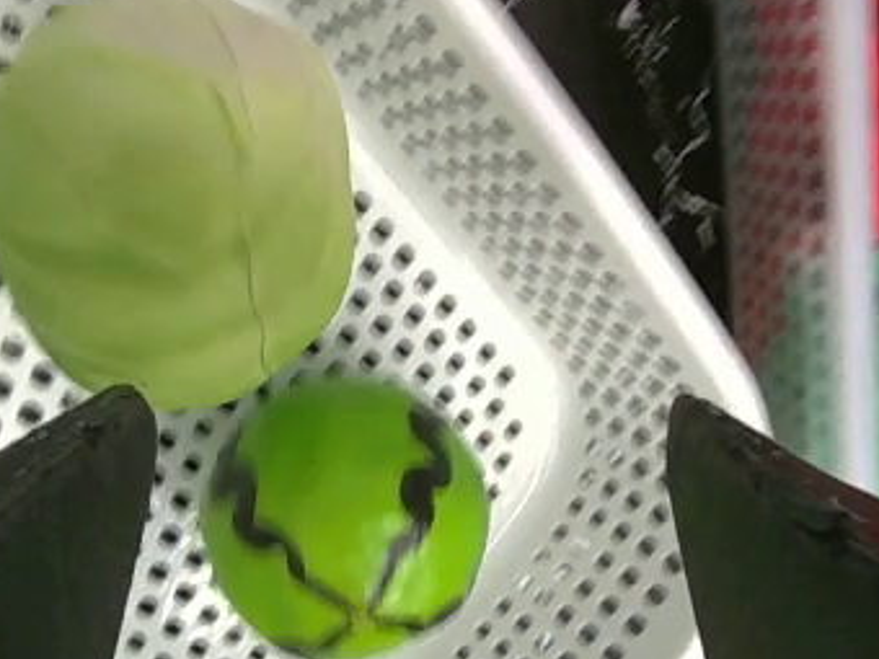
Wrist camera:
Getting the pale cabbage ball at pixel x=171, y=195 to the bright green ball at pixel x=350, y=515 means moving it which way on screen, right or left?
Right
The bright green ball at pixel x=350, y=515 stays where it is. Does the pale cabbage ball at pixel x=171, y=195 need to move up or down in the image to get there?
Down
